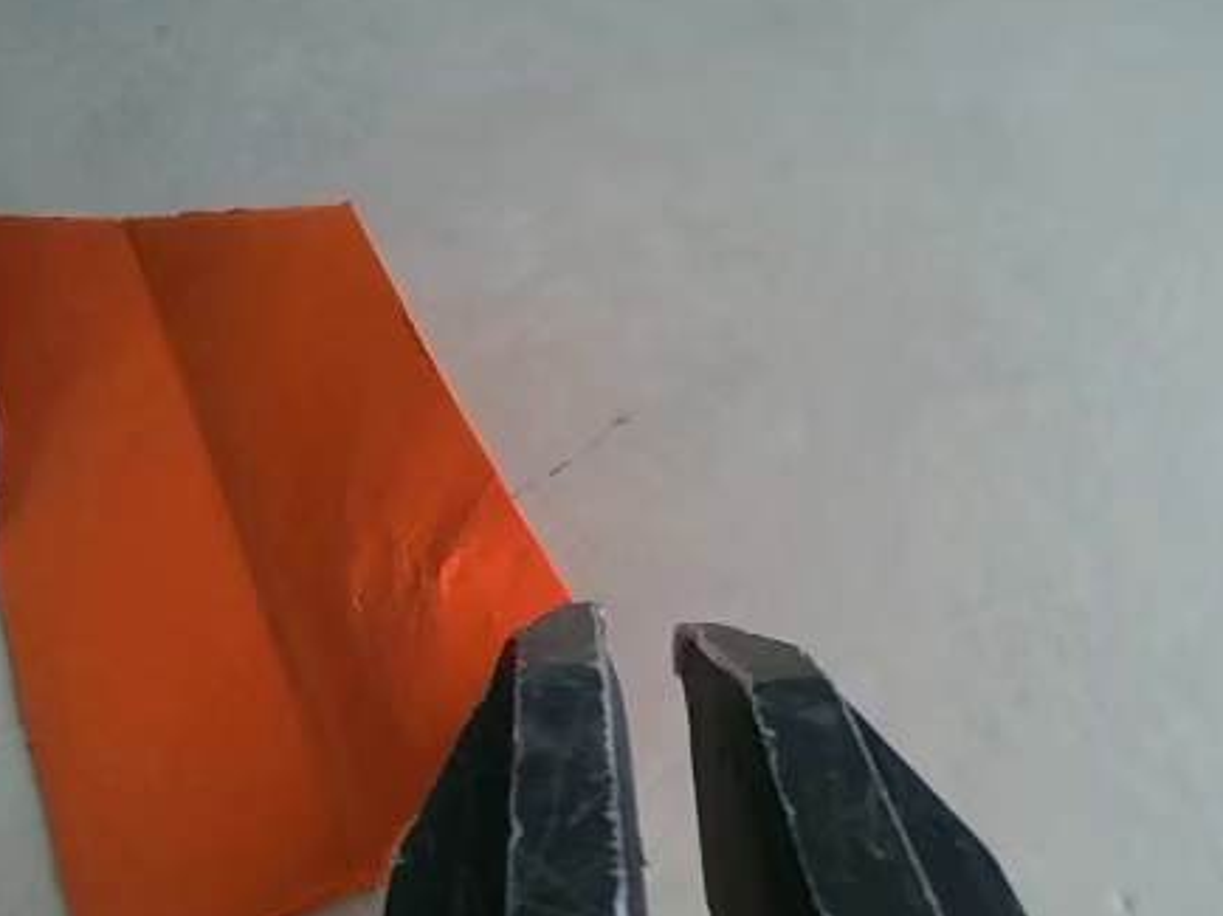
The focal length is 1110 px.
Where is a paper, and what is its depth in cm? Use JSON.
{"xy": [269, 562], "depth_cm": 14.6}
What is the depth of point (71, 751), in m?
0.14
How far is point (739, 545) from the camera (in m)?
0.14
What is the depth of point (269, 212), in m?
0.18
